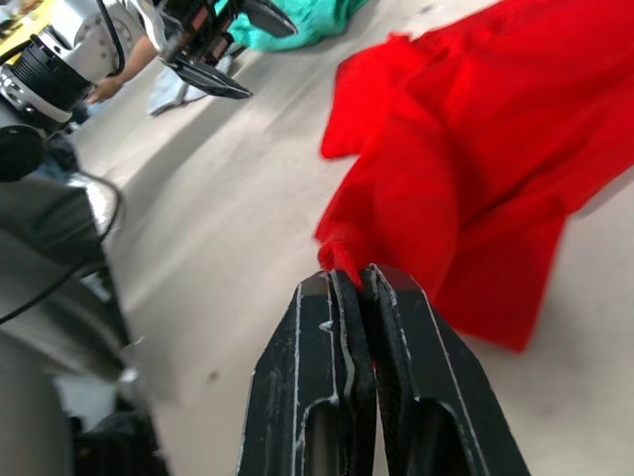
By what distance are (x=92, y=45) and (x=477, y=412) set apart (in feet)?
1.353

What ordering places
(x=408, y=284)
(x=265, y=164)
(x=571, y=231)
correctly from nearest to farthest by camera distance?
(x=408, y=284) < (x=571, y=231) < (x=265, y=164)

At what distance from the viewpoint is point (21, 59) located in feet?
1.097

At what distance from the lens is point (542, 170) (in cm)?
20.0

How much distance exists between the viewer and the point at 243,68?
465mm

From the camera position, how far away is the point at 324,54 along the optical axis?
391 mm

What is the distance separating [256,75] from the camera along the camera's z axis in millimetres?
438

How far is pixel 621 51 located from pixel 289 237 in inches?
8.95

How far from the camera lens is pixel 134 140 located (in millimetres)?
527

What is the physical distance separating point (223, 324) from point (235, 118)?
23.4cm

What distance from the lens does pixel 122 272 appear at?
0.376 metres

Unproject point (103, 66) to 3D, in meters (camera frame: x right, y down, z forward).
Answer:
(-0.201, -0.159, 0.359)

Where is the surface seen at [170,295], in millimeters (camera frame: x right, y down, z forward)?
(-120, 49, 318)

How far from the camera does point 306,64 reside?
39.6 cm

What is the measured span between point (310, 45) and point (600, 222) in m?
0.339

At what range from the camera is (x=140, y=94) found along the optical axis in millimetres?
615

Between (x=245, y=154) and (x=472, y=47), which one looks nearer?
(x=472, y=47)

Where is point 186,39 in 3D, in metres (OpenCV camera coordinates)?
(-0.125, -0.189, 0.368)

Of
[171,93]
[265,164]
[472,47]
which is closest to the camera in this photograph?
[472,47]

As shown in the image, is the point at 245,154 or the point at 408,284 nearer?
the point at 408,284

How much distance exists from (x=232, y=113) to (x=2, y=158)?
220mm

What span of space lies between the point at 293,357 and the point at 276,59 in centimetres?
43.3

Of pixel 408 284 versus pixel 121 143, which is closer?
pixel 408 284
